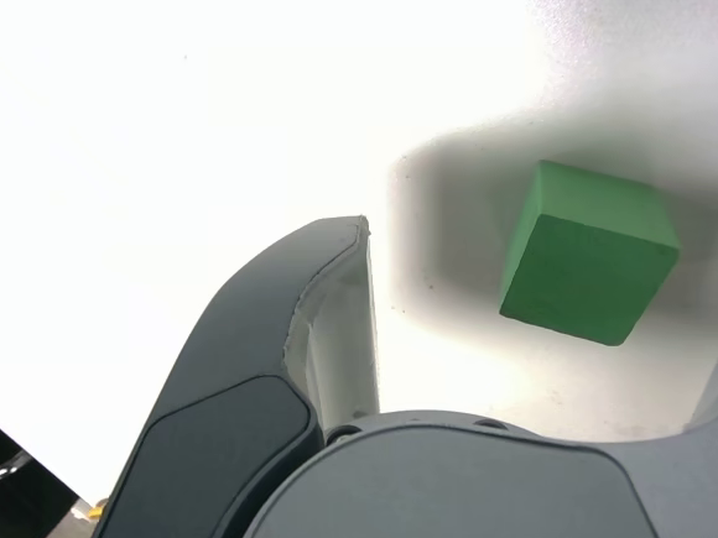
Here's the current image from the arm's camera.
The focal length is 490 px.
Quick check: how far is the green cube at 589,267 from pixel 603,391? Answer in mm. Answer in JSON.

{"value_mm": 107}

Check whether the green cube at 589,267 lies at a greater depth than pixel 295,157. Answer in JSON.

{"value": false}

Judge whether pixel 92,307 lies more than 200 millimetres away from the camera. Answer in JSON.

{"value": true}

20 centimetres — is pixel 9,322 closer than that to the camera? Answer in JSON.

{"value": false}

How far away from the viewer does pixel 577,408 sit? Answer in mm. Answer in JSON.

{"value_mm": 226}

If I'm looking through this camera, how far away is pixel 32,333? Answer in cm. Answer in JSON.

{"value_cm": 33.2}

